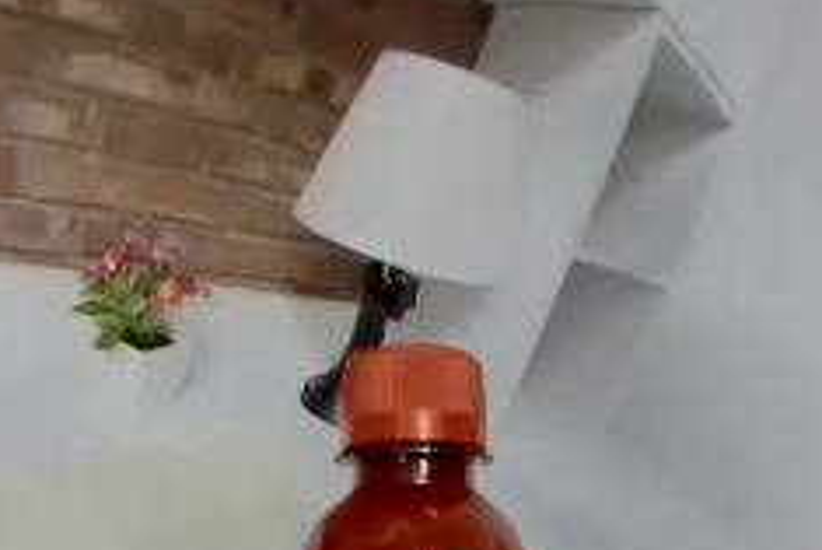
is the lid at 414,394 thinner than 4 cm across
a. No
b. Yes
b. Yes
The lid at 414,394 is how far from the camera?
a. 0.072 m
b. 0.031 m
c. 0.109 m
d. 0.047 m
c. 0.109 m
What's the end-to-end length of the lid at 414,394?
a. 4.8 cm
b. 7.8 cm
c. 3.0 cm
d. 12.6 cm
c. 3.0 cm
